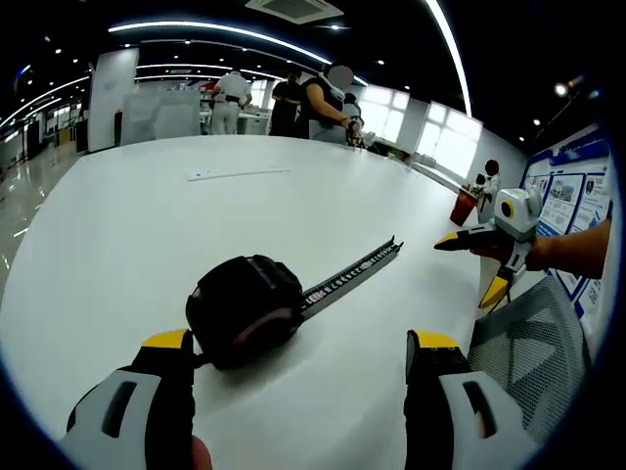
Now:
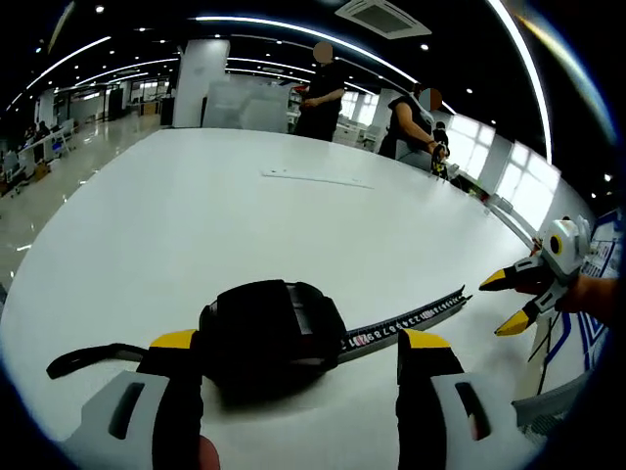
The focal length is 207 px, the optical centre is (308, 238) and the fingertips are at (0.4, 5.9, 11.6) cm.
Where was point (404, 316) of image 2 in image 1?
[346, 270]
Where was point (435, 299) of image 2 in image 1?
[371, 251]
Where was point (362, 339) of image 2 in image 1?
[316, 296]
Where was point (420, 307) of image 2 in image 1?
[358, 260]
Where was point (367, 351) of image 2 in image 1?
[323, 305]
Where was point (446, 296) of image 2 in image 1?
[380, 247]
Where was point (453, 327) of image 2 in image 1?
[394, 274]
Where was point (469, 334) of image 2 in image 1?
[411, 278]
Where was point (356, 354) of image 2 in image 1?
[315, 311]
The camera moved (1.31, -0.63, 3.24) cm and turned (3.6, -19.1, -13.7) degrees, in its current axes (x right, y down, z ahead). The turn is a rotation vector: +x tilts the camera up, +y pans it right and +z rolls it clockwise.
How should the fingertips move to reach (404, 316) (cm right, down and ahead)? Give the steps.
In image 1: (346, 270)
Lens distortion: too large to triangulate
Depth by eye ≈ 19.8 cm
Right of the camera ≈ 10.6 cm
Down from the camera ≈ 8.6 cm
Offset = (right, down, depth) − fingertips = (10.6, 8.6, 19.8) − (0.4, 5.9, 11.6) = (10.2, 2.7, 8.2) cm
If I closed now, would that point be between the fingertips? no
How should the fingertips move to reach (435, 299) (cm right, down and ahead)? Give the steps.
In image 1: (371, 251)
Lens distortion: too large to triangulate
Depth by eye ≈ 24.8 cm
Right of the camera ≈ 18.4 cm
Down from the camera ≈ 8.7 cm
Offset = (right, down, depth) − fingertips = (18.4, 8.7, 24.8) − (0.4, 5.9, 11.6) = (18.0, 2.8, 13.2) cm
If I closed now, would that point be between the fingertips? no
